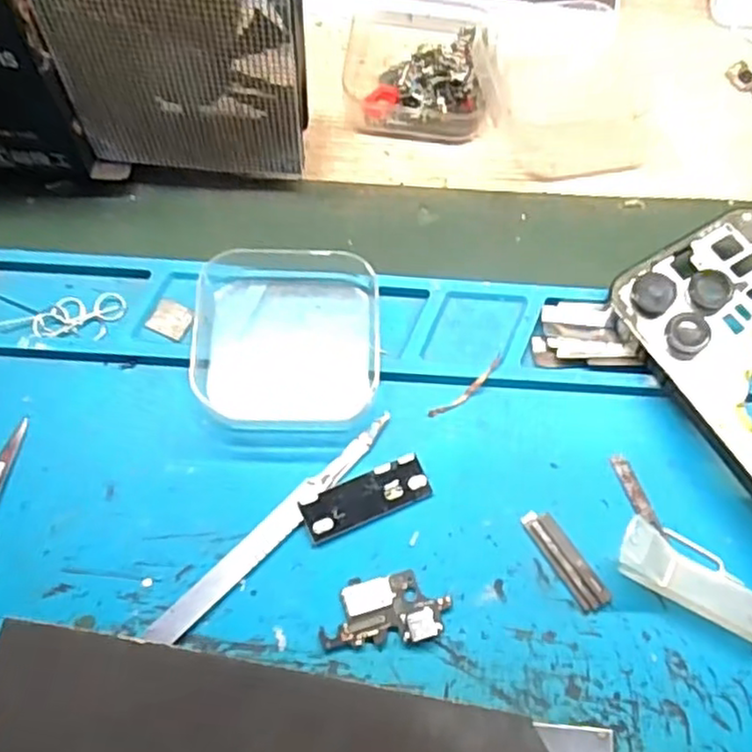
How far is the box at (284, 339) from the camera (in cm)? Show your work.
Edges: (191, 343), (379, 343)
Physical size ~ 6.6 cm
Size in pixels = 379 - 191 = 188 px
Focal length ~ 690 px
Depth = focal length * physical size / size in pixels = 690 * 6.6 / 188 = 24.2 cm
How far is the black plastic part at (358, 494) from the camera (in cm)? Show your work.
Edges: (305, 526), (425, 474)
Physical size ~ 4.4 cm
Size in pixels = sqrt((425 - 305)**2 + (526 - 474)**2) = 131 px
Depth = focal length * physical size / size in pixels = 690 * 4.4 / 131 = 23.2 cm
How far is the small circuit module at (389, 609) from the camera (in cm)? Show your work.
Edges: (320, 632), (443, 623)
Physical size ~ 4.0 cm
Size in pixels = sqrt((443 - 320)**2 + (632 - 623)**2) = 123 px
Depth = focal length * physical size / size in pixels = 690 * 4.0 / 123 = 22.4 cm
